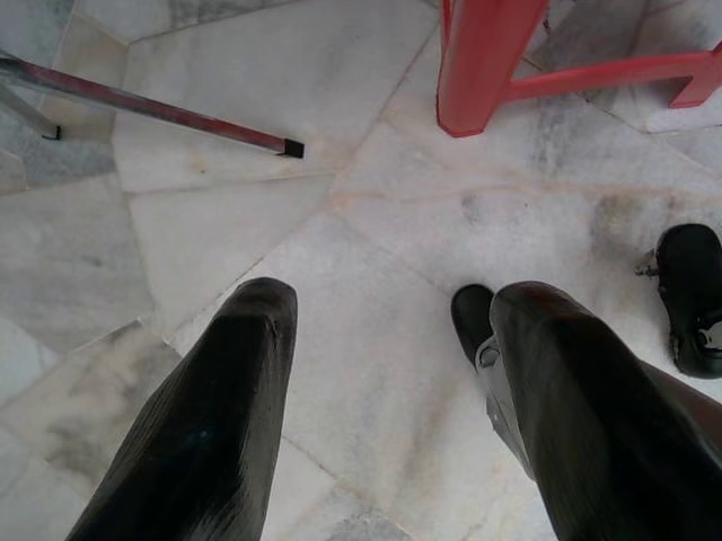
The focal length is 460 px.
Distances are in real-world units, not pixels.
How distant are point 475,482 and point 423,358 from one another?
0.615 ft

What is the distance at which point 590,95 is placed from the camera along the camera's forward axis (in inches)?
24.07

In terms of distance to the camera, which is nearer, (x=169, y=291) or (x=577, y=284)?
(x=577, y=284)

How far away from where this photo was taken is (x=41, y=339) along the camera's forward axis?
2.474ft

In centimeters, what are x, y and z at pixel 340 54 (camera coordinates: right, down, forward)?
(-3.9, -30.8, 65.3)

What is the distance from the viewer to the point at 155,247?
708 millimetres

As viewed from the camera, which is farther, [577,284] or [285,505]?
[285,505]

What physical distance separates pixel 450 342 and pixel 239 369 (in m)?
0.601

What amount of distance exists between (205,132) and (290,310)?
510 mm

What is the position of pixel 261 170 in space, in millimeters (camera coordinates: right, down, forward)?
(-156, -147, 676)

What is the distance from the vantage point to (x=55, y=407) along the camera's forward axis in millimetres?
756

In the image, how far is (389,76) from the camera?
64.4 centimetres

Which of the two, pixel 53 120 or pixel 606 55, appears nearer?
pixel 606 55

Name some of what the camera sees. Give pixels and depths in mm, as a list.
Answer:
- thin metal bar (146, 106): 482 mm
- marble floor (337, 169): 660 mm

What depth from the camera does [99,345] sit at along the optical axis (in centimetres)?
73.4

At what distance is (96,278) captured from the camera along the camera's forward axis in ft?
2.392

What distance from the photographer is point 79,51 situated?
72.0cm

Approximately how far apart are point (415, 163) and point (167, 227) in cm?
38.8
